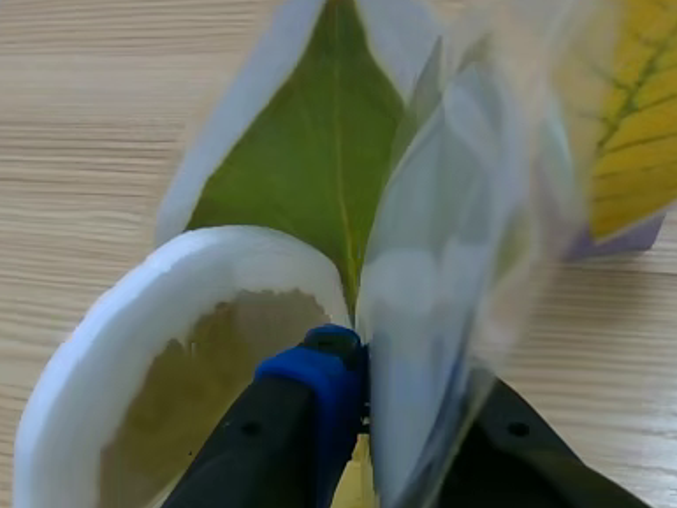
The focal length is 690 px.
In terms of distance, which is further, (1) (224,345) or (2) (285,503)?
(1) (224,345)

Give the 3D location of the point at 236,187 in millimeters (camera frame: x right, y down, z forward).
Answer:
(-20, -13, 137)

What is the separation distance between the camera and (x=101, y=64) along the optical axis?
33.0cm

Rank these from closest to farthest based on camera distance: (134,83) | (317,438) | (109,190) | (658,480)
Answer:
1. (317,438)
2. (658,480)
3. (109,190)
4. (134,83)

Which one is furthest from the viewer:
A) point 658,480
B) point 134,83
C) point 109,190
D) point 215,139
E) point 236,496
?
point 134,83

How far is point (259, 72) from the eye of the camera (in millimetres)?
120

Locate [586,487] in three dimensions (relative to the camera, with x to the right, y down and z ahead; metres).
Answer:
(0.028, 0.027, 0.077)

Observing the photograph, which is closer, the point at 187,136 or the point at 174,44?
the point at 187,136

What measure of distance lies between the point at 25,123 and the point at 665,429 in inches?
11.06

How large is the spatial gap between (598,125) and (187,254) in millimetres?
114

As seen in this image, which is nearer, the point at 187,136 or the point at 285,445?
the point at 285,445

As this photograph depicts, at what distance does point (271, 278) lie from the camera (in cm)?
13.5

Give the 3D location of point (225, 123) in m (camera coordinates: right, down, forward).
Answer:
(-0.021, -0.023, 0.128)

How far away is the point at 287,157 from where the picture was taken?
0.434ft

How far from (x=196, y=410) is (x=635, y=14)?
12.3 centimetres

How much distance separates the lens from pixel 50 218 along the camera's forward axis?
0.27 metres

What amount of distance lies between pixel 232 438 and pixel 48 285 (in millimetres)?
185

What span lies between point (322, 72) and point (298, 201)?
0.094ft

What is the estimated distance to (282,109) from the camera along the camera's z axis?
12.5cm

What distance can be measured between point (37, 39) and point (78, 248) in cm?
14.7

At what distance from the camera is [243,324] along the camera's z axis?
133mm

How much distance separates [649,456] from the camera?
0.604ft

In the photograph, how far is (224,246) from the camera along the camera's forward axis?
0.12m
